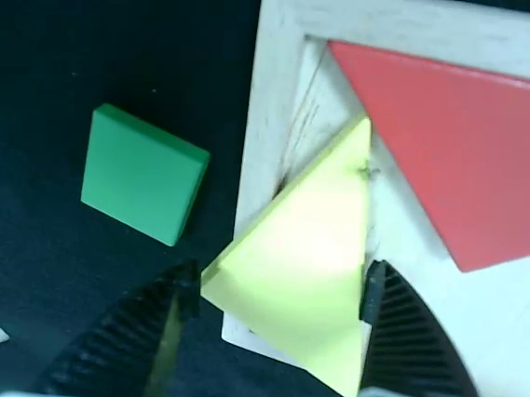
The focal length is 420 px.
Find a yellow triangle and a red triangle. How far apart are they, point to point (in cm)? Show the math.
Yellow triangle: at (304, 261), depth ~ 13.0 cm
Red triangle: at (453, 158), depth ~ 10.2 cm
Difference across the image ~ 4.1 cm
Depth difference = 13.0 - 10.2 = 2.8 cm
Total distance = sqrt(difference across the image**2 + depth difference**2) = sqrt(4.1**2 + 2.8**2) = 5.0 cm
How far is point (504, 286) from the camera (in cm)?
12.3
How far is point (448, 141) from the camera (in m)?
0.100
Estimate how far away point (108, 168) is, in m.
0.130
